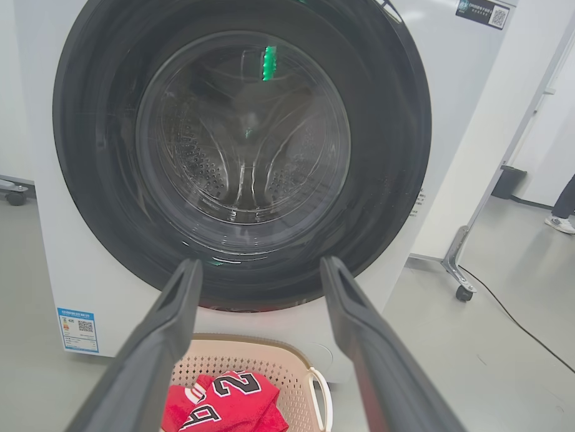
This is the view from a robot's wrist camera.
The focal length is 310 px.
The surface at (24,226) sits 81.2 centimeters from the camera.
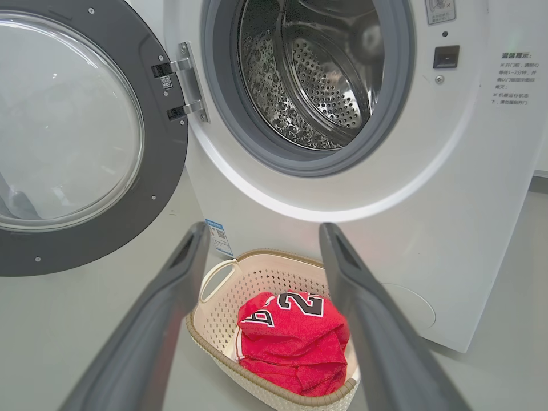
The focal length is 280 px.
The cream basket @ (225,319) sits 51.9 centimeters from the camera.
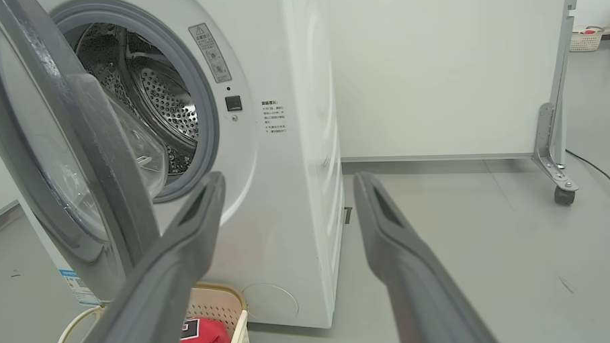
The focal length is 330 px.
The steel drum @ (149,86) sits 48.4 centimeters from the camera.
